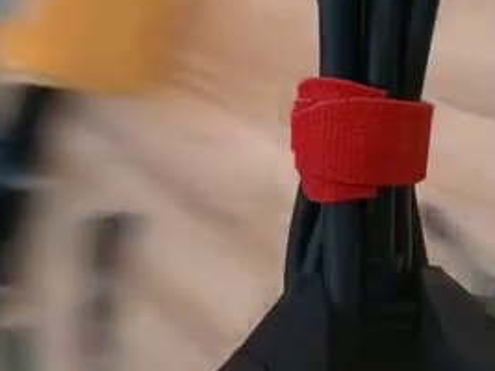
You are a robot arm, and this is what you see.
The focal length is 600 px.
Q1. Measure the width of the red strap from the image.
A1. About 21 mm across.

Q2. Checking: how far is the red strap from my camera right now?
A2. It's about 89 mm away.

